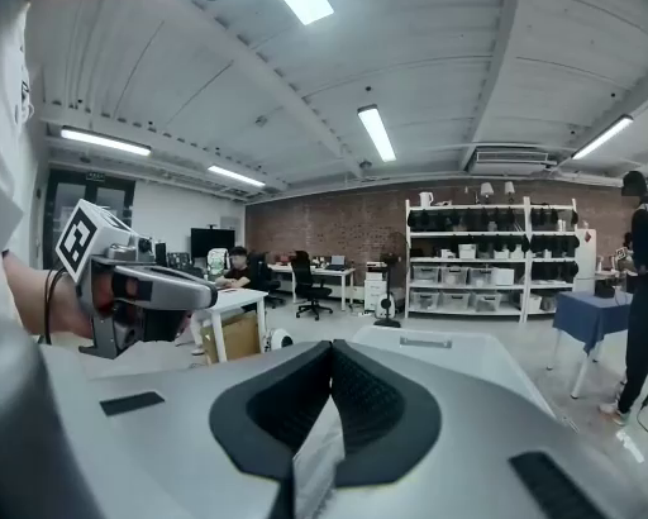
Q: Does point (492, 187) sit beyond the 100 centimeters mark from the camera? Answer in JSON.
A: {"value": true}
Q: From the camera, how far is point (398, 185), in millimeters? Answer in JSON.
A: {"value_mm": 3555}
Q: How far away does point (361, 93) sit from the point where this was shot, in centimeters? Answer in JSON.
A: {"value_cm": 163.1}
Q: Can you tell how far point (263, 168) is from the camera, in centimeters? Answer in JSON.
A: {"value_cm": 381.2}
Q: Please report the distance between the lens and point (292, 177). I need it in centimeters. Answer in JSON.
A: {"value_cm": 437.3}
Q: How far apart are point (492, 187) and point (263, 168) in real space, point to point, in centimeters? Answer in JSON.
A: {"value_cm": 466.7}
